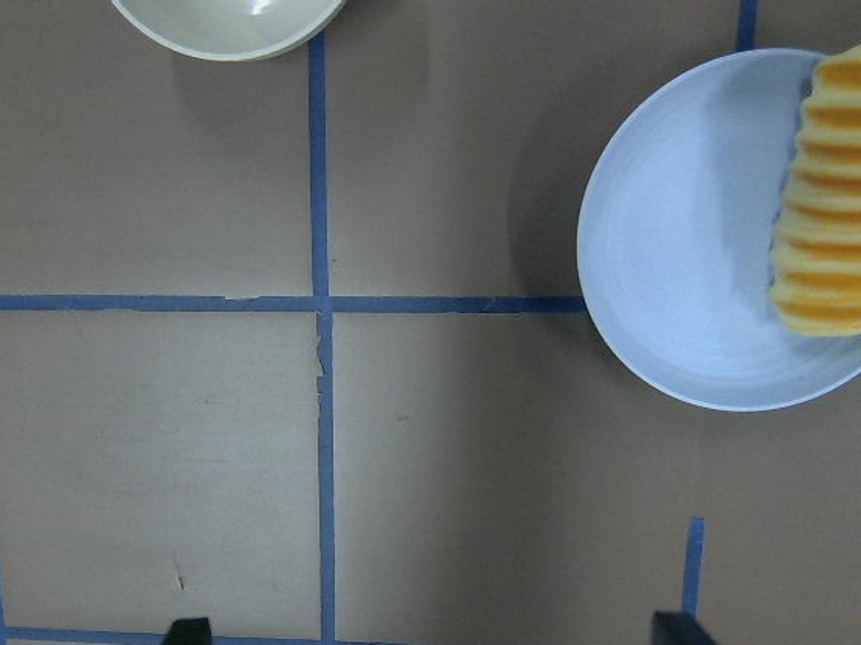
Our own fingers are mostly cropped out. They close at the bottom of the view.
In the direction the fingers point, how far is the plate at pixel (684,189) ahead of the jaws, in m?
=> approx. 0.281 m
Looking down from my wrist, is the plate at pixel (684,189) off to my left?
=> no
